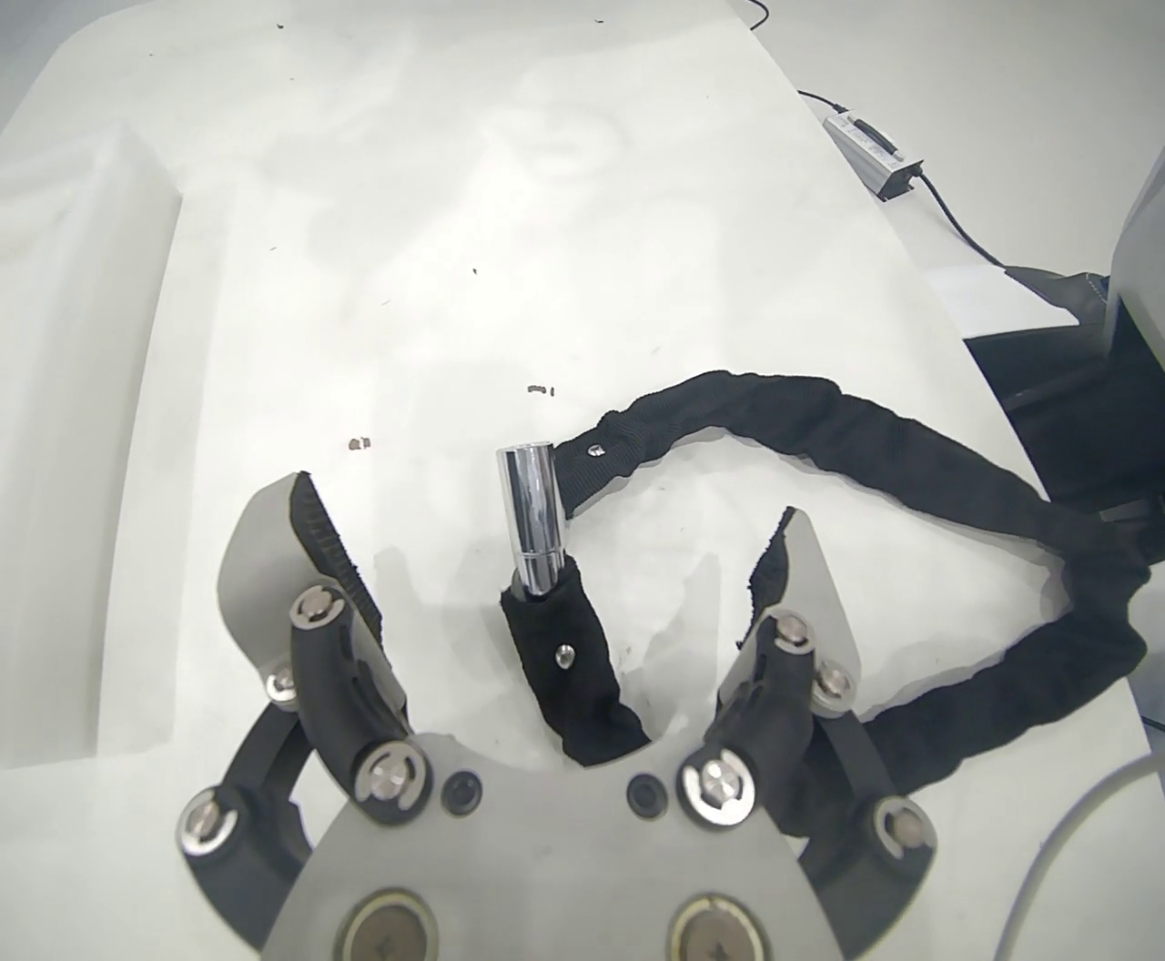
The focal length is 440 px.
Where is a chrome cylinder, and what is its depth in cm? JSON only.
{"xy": [535, 519], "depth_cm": 12.0}
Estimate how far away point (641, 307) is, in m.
0.21
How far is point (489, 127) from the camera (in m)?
0.26
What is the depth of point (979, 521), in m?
0.16
